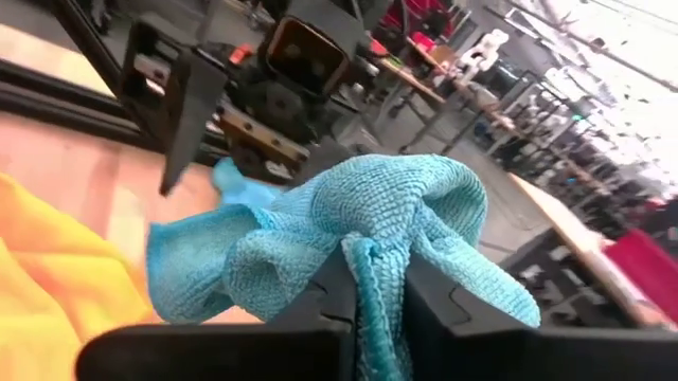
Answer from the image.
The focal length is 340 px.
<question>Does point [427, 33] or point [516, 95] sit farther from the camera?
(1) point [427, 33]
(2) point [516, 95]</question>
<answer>(2)</answer>
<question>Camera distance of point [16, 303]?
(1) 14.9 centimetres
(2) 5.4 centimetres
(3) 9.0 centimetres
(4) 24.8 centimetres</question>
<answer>(4)</answer>
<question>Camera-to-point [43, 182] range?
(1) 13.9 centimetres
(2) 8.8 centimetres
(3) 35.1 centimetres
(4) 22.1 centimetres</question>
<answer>(3)</answer>
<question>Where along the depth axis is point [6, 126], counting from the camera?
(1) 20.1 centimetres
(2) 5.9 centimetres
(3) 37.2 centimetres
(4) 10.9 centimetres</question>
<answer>(3)</answer>
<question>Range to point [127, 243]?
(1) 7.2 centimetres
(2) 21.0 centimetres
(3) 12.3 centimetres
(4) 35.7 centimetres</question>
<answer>(4)</answer>
